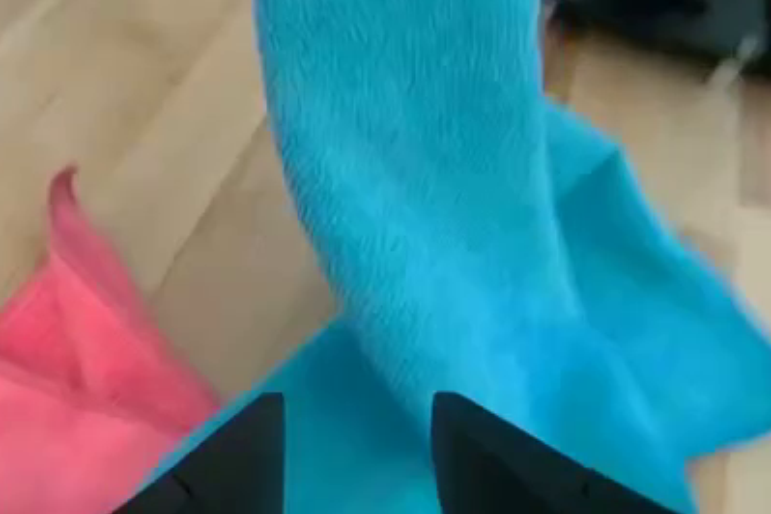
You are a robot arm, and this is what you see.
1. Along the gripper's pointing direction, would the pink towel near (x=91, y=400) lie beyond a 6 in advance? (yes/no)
No
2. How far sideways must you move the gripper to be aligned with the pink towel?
Left: 3.3 in
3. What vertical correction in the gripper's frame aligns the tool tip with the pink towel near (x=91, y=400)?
Down: 1.8 in
